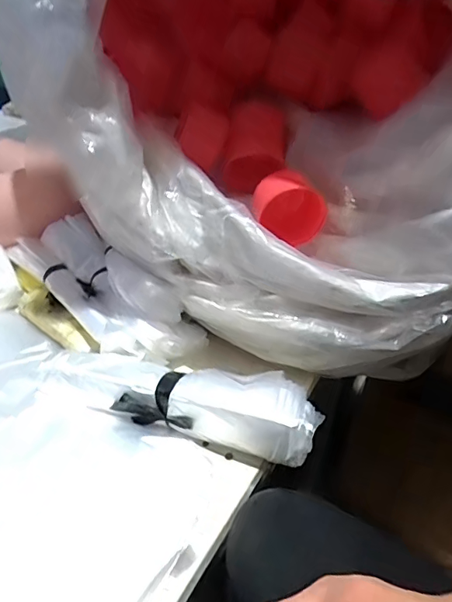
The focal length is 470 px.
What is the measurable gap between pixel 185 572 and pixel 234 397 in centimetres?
17.2

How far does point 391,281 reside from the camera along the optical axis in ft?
1.837

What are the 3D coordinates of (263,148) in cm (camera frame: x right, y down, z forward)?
(5.2, -21.2, 65.1)

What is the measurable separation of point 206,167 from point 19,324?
14.45 inches

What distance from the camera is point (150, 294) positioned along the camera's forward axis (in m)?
0.592

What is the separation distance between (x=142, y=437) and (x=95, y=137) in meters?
0.336

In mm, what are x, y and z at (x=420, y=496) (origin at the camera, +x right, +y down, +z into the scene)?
(362, 365, 870)

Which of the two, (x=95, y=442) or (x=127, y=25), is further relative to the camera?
(x=127, y=25)

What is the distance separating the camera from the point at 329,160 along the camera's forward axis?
0.622m

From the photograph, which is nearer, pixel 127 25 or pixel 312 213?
pixel 312 213

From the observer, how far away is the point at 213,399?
0.509m

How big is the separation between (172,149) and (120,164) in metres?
0.087

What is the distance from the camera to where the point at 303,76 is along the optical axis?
70.3cm

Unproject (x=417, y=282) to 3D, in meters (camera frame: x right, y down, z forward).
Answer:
(0.224, -0.021, 0.547)

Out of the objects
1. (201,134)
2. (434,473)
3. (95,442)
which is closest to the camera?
(95,442)

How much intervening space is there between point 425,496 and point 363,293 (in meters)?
0.541

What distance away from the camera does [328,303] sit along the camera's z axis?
1.809 feet

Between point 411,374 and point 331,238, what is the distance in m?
0.240

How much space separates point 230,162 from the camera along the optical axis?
0.680 m

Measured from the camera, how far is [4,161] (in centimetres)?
94.5

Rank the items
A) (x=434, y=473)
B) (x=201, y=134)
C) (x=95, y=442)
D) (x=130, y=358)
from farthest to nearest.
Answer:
(x=434, y=473) → (x=201, y=134) → (x=130, y=358) → (x=95, y=442)

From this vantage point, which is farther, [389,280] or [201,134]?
[201,134]

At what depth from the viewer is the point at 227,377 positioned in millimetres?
545
